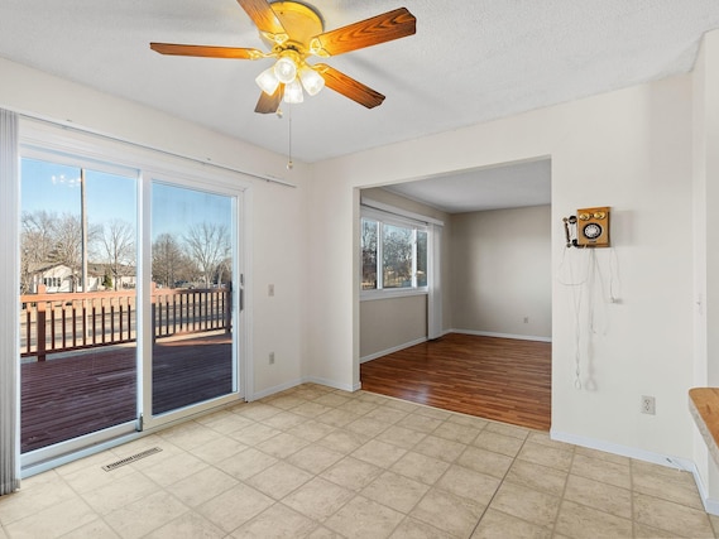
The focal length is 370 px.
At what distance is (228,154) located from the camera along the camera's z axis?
3.34 metres

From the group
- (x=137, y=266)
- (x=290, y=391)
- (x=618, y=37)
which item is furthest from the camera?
(x=290, y=391)

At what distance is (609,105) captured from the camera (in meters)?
2.56

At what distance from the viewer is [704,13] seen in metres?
1.76

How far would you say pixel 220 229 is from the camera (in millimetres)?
3402

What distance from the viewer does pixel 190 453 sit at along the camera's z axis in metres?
2.53

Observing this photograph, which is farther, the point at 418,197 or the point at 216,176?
the point at 418,197

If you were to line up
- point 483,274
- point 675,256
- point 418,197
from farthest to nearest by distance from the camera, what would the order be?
point 483,274, point 418,197, point 675,256

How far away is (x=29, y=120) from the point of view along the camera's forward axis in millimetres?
2221

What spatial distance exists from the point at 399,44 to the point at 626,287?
6.97 feet

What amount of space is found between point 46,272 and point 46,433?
1.17 metres

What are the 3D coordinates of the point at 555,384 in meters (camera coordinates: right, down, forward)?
(1.45, 0.85, 2.76)

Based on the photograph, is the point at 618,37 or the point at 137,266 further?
the point at 137,266

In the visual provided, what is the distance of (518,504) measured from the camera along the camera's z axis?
6.51ft

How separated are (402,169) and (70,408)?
11.4ft

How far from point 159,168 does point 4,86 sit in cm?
95

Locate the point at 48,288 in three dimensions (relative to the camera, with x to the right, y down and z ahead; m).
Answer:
(-2.07, 0.13, 2.43)

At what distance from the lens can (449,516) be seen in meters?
1.89

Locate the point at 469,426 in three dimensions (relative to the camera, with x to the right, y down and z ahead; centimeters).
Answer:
(89, 126, 299)

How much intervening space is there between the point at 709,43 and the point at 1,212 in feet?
12.8

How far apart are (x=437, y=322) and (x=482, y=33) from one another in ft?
17.8

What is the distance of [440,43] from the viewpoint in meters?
1.98

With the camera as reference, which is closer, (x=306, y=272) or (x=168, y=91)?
(x=168, y=91)
